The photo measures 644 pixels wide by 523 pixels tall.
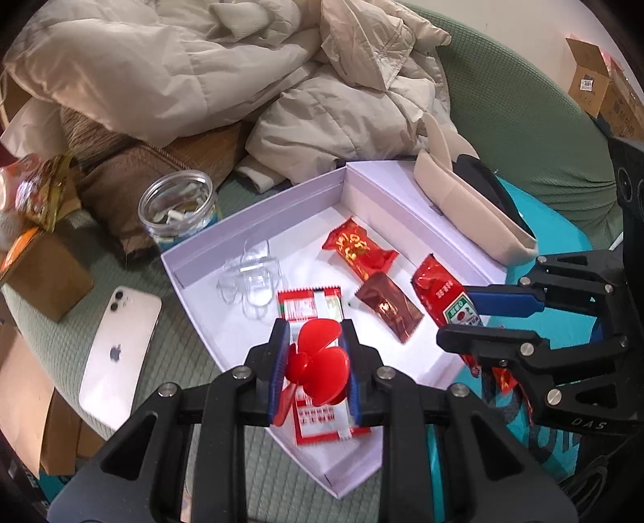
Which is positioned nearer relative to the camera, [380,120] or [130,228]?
[130,228]

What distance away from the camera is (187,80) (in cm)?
16.5

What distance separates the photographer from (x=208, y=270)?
22.9cm

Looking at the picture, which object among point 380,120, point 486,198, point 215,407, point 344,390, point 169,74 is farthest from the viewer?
point 380,120

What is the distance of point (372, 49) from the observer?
9.60 inches

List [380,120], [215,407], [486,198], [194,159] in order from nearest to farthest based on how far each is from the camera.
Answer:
[215,407] < [486,198] < [194,159] < [380,120]

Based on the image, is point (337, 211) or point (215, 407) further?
point (337, 211)

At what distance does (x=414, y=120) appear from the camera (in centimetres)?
32.8

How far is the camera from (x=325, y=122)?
294 millimetres

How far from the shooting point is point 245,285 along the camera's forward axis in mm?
231

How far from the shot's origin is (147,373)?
16.9cm

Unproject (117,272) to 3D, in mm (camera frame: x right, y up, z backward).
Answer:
(-228, -16, -221)

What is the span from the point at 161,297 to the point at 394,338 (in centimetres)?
23.3

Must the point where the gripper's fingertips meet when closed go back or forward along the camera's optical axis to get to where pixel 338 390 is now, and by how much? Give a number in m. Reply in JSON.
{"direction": "back", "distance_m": 0.051}

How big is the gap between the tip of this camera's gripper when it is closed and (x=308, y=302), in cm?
9.0

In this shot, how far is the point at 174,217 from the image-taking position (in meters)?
0.216

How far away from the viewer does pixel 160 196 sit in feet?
0.659

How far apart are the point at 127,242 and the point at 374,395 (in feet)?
0.951

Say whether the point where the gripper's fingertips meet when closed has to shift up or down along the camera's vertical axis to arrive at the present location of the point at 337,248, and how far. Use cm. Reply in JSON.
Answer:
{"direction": "up", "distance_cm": 4.5}

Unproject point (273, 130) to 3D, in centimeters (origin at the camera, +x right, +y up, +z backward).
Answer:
(-5.2, 16.5, -28.5)

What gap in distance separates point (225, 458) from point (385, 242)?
0.271 metres

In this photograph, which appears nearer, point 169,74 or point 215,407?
point 215,407

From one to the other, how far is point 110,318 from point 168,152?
7.67 inches

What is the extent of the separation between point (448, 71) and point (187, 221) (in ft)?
1.861

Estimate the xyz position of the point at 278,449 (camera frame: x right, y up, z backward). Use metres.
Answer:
(-0.028, -0.152, -0.152)

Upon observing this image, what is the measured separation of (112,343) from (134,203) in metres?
0.154

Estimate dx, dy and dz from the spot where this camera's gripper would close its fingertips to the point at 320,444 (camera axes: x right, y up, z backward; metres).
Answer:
(0.005, -0.112, -0.024)
